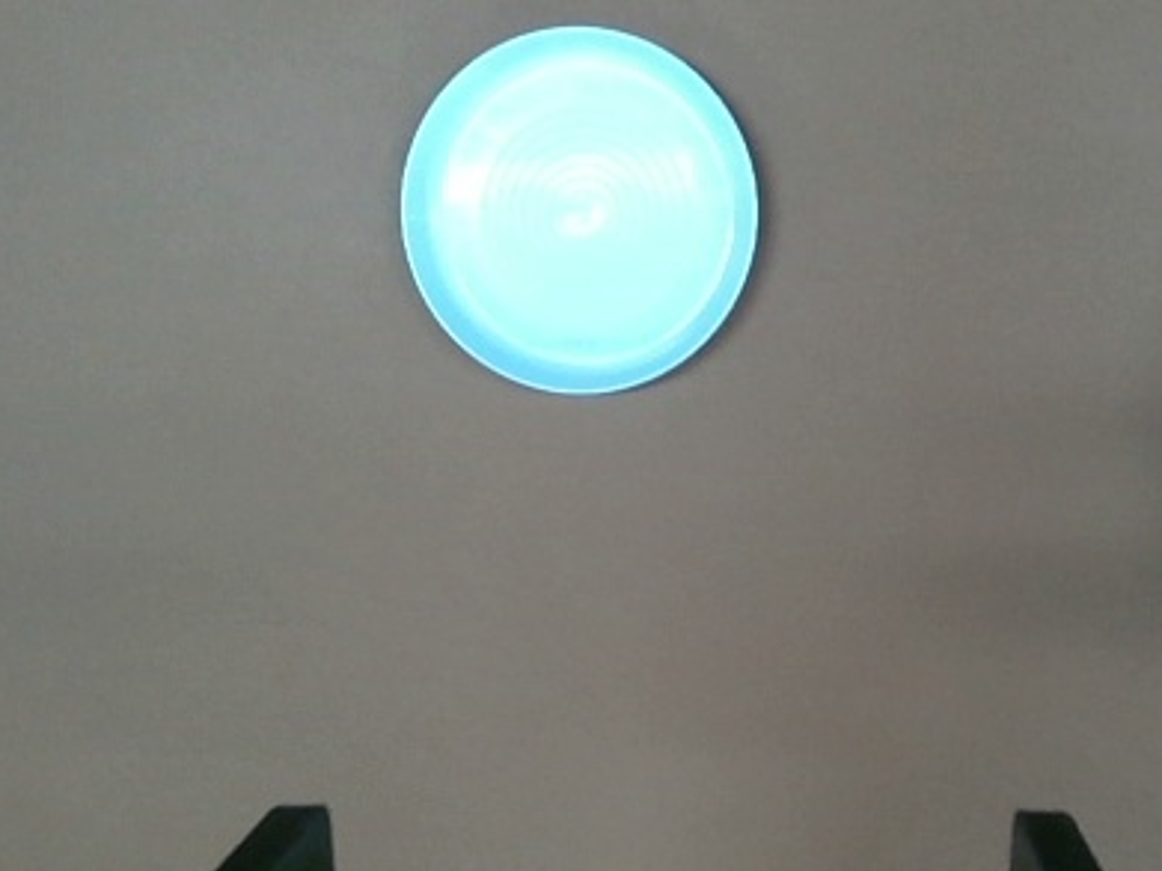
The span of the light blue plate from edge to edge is one hundred eighty-three millimetres.
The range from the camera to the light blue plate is five hundred ninety-five millimetres.
